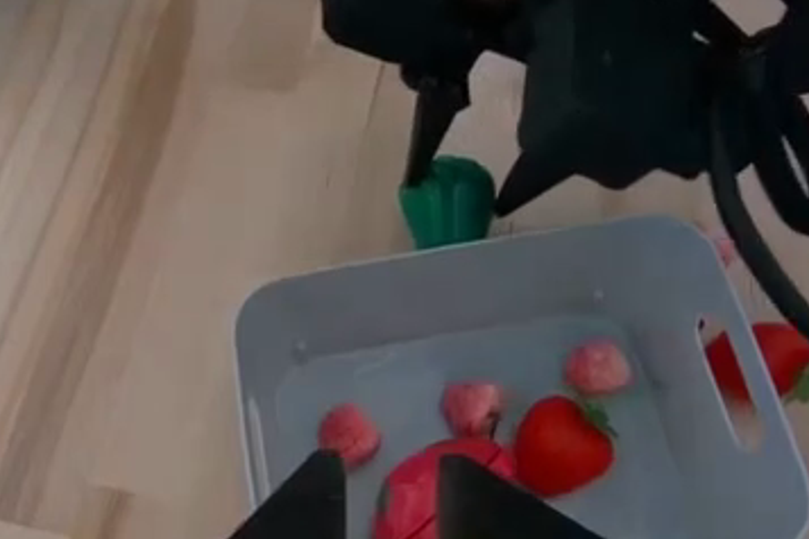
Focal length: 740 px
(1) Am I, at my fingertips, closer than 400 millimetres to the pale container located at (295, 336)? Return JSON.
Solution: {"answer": true}
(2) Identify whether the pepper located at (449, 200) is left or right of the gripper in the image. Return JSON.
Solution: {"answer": "right"}
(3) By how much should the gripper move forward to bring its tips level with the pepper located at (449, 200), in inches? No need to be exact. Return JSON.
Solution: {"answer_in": 10}
